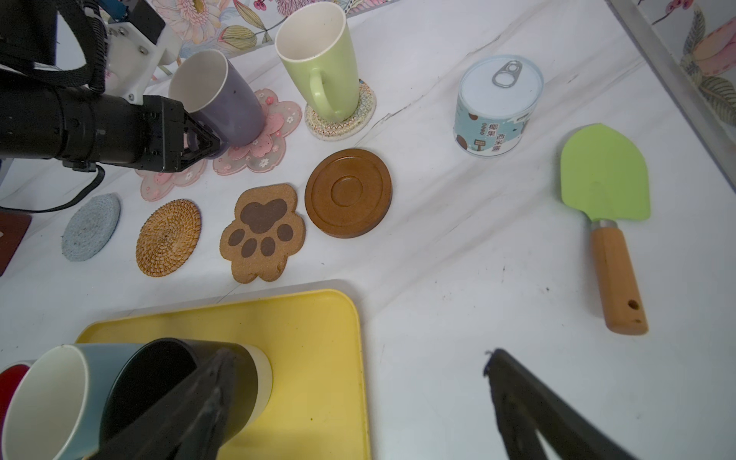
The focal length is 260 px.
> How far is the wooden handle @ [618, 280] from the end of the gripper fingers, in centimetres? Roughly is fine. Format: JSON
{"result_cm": 23}
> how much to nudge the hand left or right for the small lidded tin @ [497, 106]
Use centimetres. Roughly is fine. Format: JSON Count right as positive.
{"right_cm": 13}
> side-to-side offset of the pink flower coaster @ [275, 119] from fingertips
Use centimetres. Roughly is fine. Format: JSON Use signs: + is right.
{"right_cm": -12}
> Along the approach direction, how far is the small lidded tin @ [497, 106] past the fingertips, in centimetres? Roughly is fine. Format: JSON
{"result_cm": 20}
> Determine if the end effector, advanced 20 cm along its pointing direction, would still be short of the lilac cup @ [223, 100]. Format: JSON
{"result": true}
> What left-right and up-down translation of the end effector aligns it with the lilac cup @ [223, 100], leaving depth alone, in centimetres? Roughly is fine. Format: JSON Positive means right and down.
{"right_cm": -16, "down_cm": -7}
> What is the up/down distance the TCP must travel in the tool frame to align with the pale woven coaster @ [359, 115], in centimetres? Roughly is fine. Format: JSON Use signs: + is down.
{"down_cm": -5}
